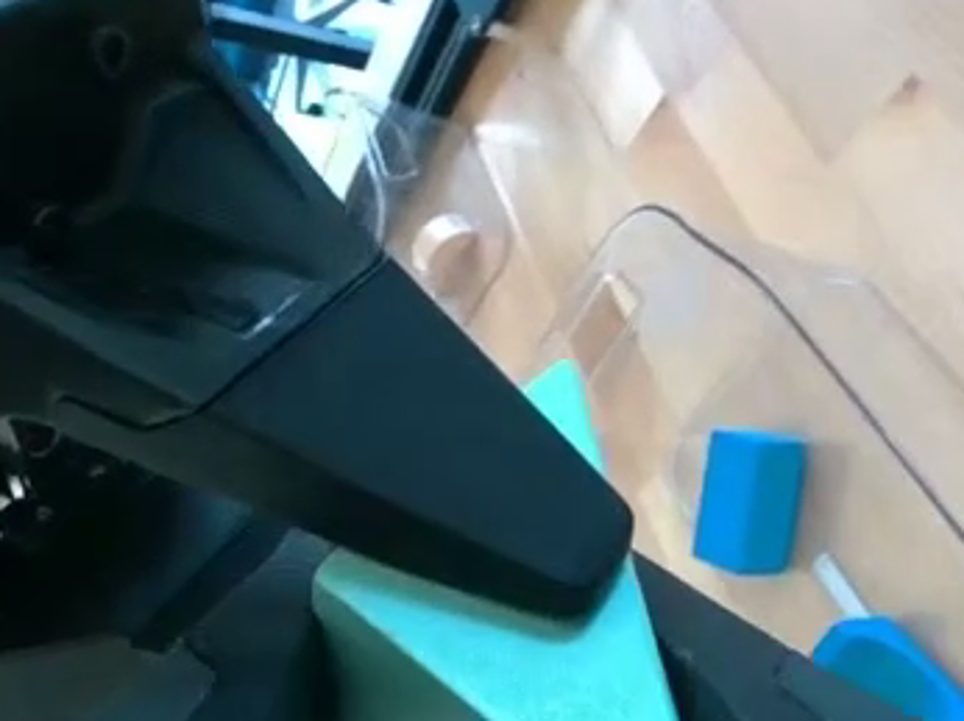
How big is the gap between the gripper tips and the pale mint-teal rectangular block? (in mm) A rough figure will do. Spell it out.
Answer: Thirty-nine millimetres
